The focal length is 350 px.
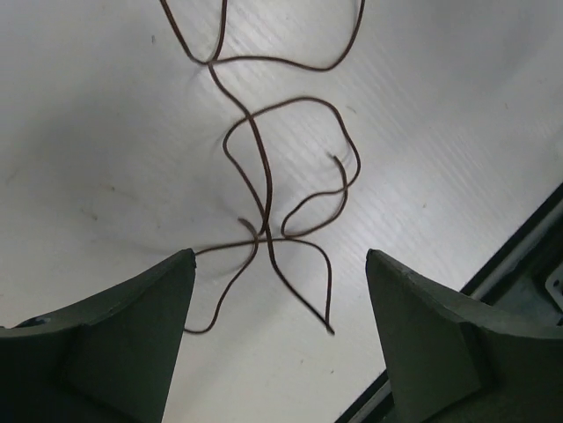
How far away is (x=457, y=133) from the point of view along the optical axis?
211 mm

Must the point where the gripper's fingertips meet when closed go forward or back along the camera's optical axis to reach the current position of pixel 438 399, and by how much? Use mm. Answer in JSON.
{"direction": "back", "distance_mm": 68}

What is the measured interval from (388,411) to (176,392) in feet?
0.587

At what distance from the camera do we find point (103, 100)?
0.484 ft

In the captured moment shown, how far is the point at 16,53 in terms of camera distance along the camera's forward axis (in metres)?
0.133

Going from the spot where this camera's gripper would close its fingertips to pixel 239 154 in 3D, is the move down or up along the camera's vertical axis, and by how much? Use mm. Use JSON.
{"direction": "up", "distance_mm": 49}

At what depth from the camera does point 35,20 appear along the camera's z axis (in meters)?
0.132

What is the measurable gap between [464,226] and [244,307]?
16.0 centimetres

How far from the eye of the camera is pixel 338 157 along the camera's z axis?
19.1 cm

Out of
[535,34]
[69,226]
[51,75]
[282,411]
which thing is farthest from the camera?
[282,411]

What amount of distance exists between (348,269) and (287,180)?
7.5 centimetres

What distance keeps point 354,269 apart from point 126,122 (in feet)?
0.510

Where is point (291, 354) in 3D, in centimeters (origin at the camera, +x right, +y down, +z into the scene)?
(0.5, 9.3, 23.3)

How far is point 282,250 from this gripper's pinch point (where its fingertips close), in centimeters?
5.2

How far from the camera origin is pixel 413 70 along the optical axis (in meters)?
0.187

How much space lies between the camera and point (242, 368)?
22.4cm

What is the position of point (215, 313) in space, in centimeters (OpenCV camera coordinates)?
(-4.1, 5.6, 20.3)

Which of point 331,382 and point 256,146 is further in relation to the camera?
point 331,382

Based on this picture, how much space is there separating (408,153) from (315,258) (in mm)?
84

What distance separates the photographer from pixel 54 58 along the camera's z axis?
13.7cm

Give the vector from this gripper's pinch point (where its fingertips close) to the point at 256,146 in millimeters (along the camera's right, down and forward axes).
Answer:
(-12, -53, 26)

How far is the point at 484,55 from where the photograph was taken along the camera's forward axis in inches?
7.76

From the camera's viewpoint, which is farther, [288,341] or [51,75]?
[288,341]

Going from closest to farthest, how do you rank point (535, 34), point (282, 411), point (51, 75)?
1. point (51, 75)
2. point (535, 34)
3. point (282, 411)

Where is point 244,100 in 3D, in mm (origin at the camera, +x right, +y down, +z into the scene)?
(-19, -56, 166)

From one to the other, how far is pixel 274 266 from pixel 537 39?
0.677 feet

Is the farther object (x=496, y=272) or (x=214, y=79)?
(x=496, y=272)
